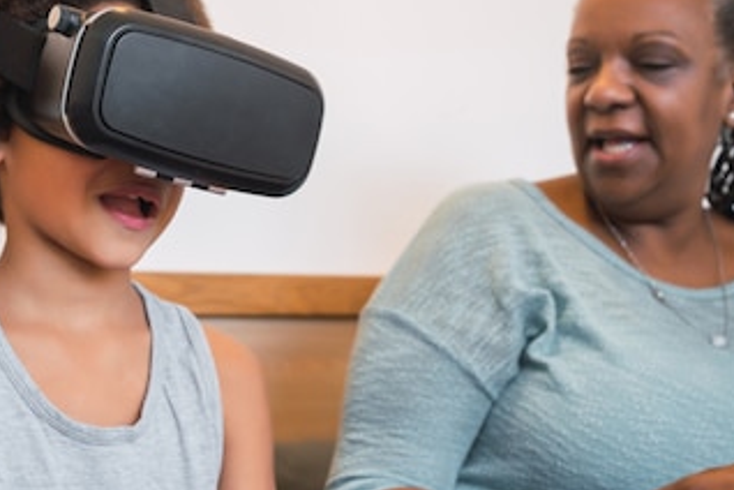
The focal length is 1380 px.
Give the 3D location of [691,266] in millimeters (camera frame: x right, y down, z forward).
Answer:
(332, 23, 1437)

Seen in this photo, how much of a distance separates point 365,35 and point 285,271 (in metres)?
0.36

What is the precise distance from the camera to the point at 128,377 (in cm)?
105

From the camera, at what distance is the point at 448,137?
197 centimetres

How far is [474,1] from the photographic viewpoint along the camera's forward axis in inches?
79.4

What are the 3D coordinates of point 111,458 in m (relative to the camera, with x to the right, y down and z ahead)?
(-0.19, 0.16, 0.99)

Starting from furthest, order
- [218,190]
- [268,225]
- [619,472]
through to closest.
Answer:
[268,225] > [619,472] > [218,190]

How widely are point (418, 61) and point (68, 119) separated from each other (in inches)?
43.5

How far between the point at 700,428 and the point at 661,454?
51 mm

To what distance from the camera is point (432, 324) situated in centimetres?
124

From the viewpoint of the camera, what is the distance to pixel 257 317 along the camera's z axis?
170cm

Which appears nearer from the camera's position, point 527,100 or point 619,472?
point 619,472

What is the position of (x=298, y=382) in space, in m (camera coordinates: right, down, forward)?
(-0.09, 0.17, 1.74)

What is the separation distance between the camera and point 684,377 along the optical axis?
4.17 ft

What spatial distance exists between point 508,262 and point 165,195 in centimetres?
38

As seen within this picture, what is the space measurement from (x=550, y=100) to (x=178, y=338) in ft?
3.65

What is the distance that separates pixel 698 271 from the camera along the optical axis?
1.43 meters

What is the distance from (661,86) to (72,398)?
0.70 metres

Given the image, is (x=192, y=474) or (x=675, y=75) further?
(x=675, y=75)

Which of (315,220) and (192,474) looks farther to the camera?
(315,220)

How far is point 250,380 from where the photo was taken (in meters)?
1.12

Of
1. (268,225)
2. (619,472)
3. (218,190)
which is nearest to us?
(218,190)

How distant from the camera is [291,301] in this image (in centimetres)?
172
